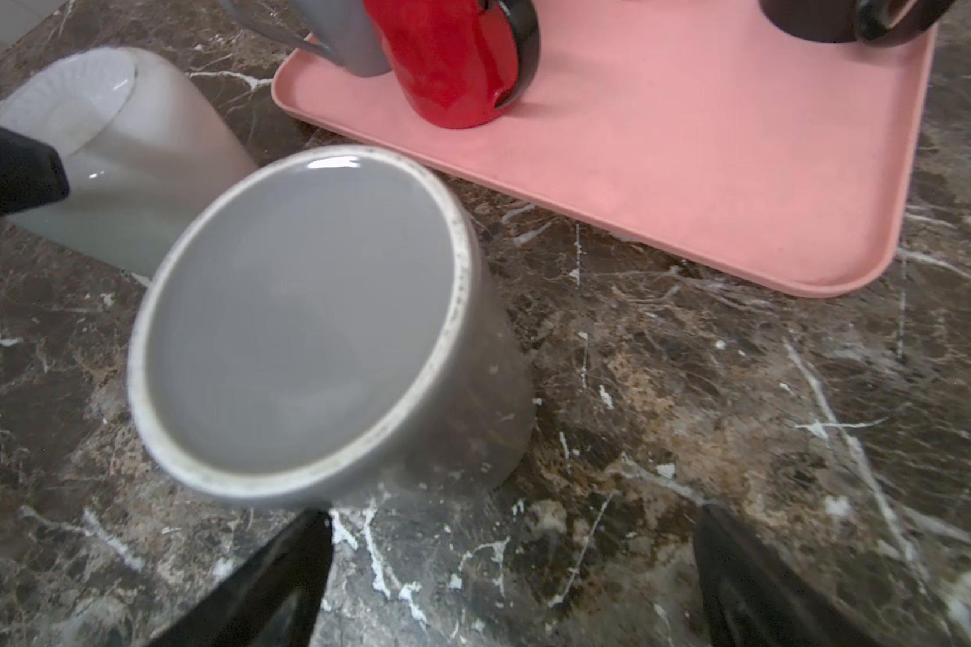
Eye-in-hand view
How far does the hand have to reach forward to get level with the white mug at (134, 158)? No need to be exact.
0.10 m

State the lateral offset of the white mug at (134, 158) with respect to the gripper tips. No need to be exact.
Left: 0.16 m

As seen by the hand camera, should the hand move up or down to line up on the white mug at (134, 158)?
Up

